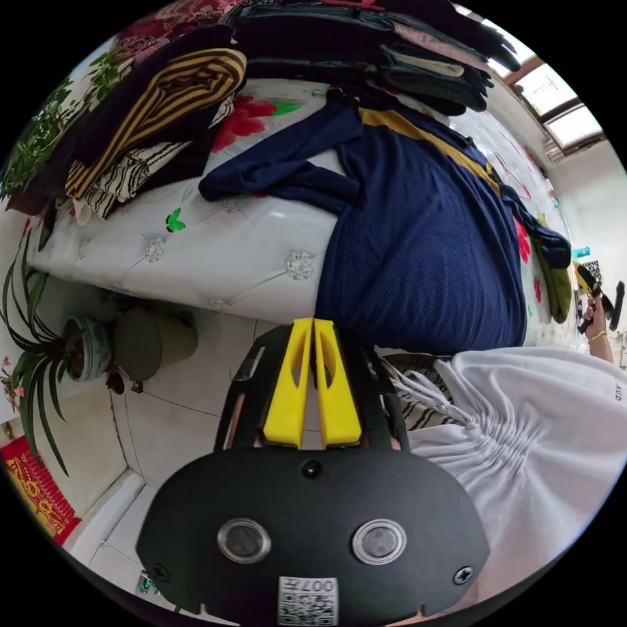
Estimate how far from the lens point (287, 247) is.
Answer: Around 21.3 cm.
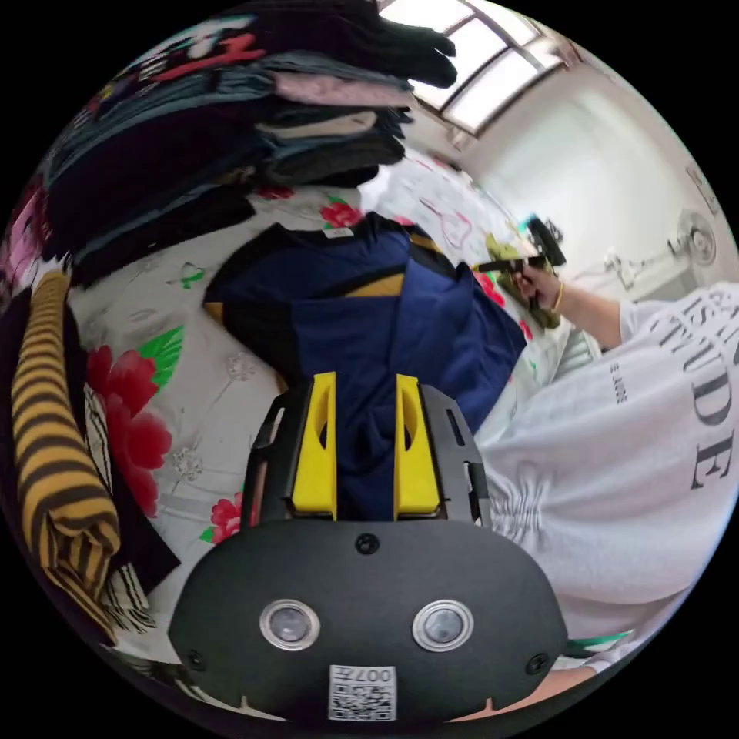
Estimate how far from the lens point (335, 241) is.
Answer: Around 33.1 cm.
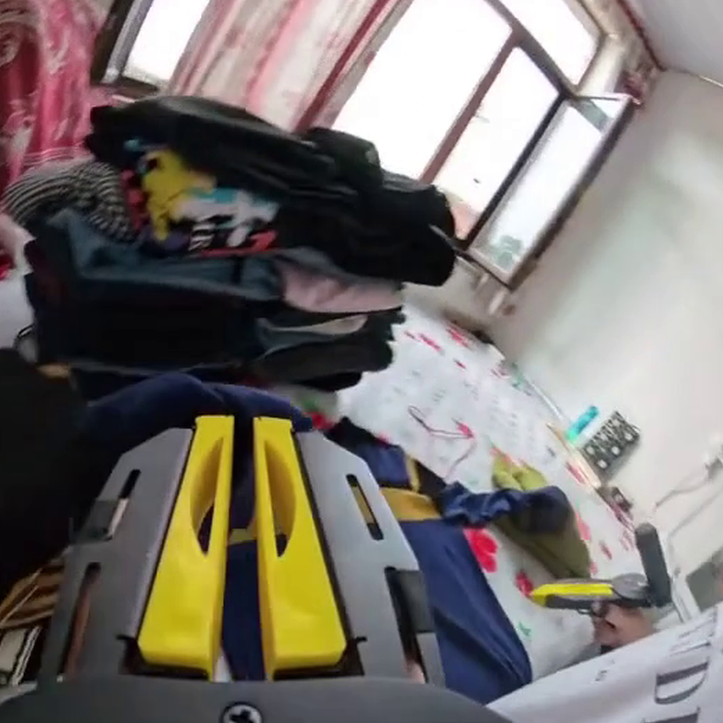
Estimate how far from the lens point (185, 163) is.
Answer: Around 38.4 cm.
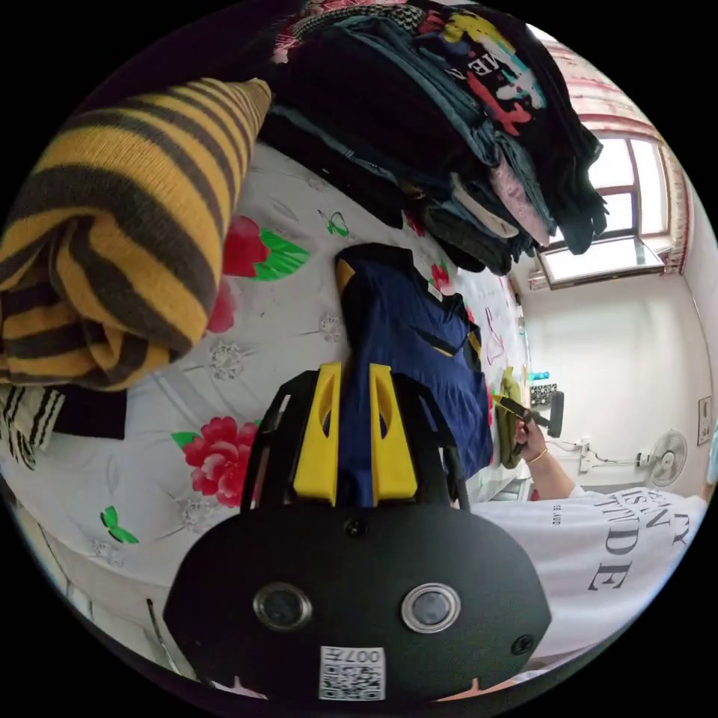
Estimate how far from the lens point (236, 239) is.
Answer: Around 16.1 cm.
